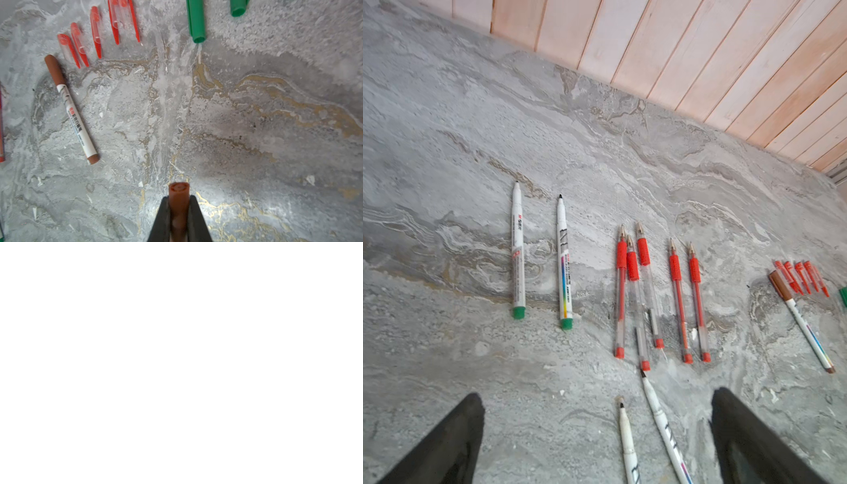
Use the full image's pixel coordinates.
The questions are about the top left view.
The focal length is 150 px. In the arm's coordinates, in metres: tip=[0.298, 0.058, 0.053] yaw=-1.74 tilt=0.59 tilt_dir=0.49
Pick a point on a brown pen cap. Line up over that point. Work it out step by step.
Brown pen cap: pixel (179, 210)
Going straight down, the gripper lands at: (193, 179)
Error right in the image: about 0.007 m (as if seen from straight overhead; perspective puts the point's pixel left of the landing spot)
Error up in the image: about 0.006 m (as if seen from straight overhead; perspective puts the point's pixel below the landing spot)
Image right, in the arm's axes = (cos(yaw), sin(yaw)) = (cos(-1.74), sin(-1.74)) = (-0.168, -0.986)
Image up, in the arm's axes = (-sin(yaw), cos(yaw)) = (0.986, -0.168)
Move = error right * image right + error up * image up = 0.007 * (-0.168, -0.986) + 0.006 * (0.986, -0.168) = (0.005, -0.008) m
New position = tip + move = (0.298, 0.058) + (0.005, -0.008) = (0.303, 0.050) m
Distance to move = sqrt(0.005^2 + (-0.008)^2) = 0.009 m
Lined up before the move (within 0.02 m)? 0.009 < 0.02, so yes
